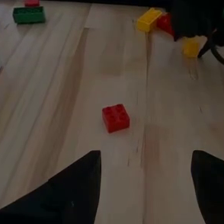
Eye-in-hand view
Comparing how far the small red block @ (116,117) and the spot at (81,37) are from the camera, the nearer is the small red block @ (116,117).
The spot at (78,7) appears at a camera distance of 0.611m.
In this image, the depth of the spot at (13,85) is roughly 0.426m.
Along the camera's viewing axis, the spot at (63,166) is 0.321m out.
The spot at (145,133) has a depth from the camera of 0.354m.
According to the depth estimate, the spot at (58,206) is 0.060m from the camera.
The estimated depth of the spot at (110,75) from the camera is 0.441m.
